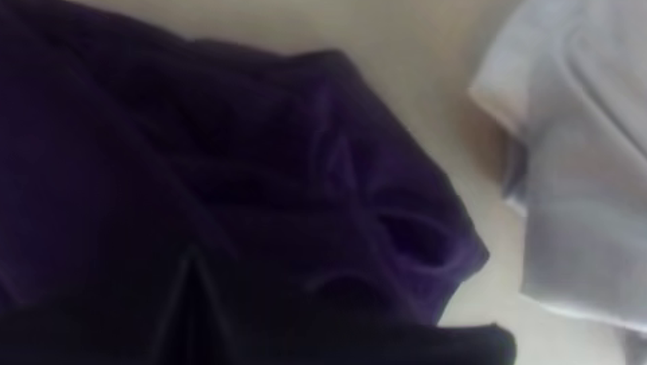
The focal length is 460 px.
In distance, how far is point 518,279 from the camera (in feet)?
0.723

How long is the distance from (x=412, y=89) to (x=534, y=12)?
2.99 inches

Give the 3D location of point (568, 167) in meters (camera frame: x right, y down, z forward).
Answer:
(0.091, -0.003, 0.153)

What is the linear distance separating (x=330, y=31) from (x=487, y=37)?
93mm

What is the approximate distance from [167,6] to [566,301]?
23.1cm

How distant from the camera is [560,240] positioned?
0.485 feet

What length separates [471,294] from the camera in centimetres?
21.6

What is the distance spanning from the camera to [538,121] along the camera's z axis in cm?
17.8

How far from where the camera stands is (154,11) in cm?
22.3

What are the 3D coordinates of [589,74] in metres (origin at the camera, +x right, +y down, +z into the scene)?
(0.102, -0.035, 0.148)

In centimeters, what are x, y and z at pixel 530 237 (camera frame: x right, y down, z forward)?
(8.1, 2.2, 16.6)

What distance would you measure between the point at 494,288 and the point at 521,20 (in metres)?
0.129

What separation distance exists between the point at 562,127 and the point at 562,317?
117mm

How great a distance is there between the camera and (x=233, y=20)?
0.227m

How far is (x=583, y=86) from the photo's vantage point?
14.9cm

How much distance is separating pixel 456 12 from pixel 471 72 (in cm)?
3.6

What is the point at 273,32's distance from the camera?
0.229 metres

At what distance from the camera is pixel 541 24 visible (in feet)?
0.629
